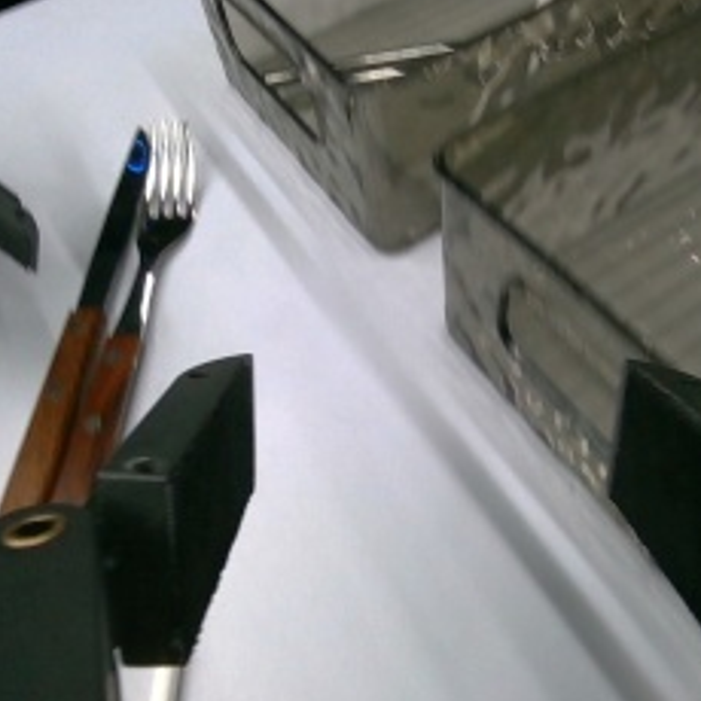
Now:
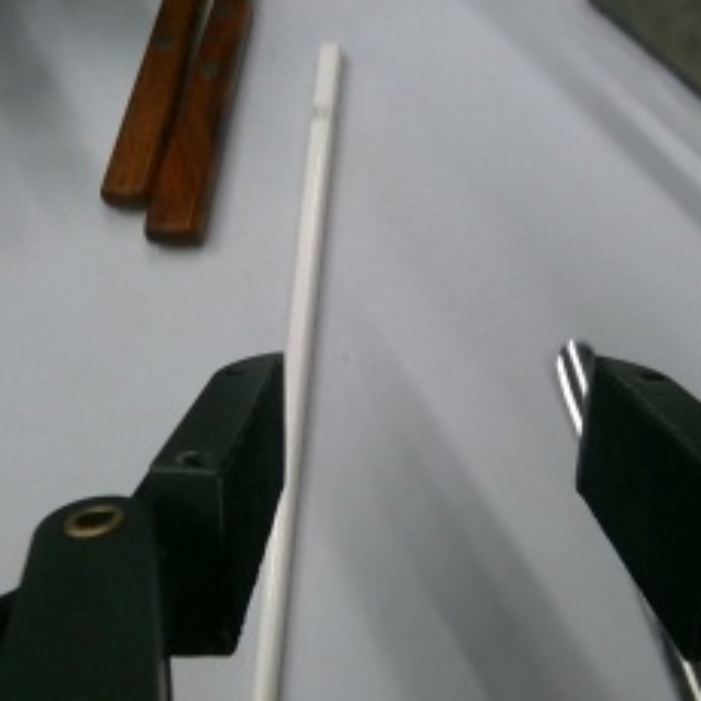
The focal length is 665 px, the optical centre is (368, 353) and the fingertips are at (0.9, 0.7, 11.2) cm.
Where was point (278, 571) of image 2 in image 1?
out of view
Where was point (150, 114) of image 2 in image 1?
[37, 470]
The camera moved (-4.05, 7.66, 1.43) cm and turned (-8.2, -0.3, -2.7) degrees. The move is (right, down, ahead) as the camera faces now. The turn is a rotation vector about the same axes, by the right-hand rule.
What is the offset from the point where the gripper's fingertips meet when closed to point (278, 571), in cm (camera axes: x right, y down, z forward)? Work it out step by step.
Match in image 1: out of view, so can't triangulate
Depth ≈ 15.1 cm
Right of the camera = (x − centre x) × depth ÷ focal length = (278 − 368) × 15.1 ÷ 665 = -2.0 cm
Down from the camera = (y − centre y) × depth ÷ focal length = (571 − 353) × 15.1 ÷ 665 = 5.0 cm
From the fingertips = (right, down, depth) − fingertips = (-2.0, 5.0, 15.1) − (0.9, 0.7, 11.2) = (-2.9, 4.3, 3.9) cm
Is that point where the fingertips would close? no
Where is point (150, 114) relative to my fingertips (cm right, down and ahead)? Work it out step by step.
Match in image 1: (37, 470)
Lens distortion: small
Without the rotation = (37, 470) rotated by (8.2, 0.3, 2.7) degrees = (43, 358)
Disparity in y = 358 − 114 = 244 px
Pixels from centre = 358 − 353 = 5 px
Depth = (focal length × move down − pixels from centre × move ahead) ÷ disparity = (665 × 7.66 − 5 × 1.43) ÷ 244 = (5093.9 − 7.15) ÷ 244 = 5086.75 ÷ 244 = 20.8 cm
Right of the camera = (x − centre x) × depth ÷ focal length = (150 − 368) × 20.8 ÷ 665 = -6.8 cm
Down from the camera = (y − centre y) × depth ÷ focal length = (114 − 353) × 20.8 ÷ 665 = -7.5 cm
From the fingertips = (right, down, depth) − fingertips = (-6.8, -7.5, 20.8) − (0.9, 0.7, 11.2) = (-7.7, -8.2, 9.6) cm
Is that point where the fingertips would close? no
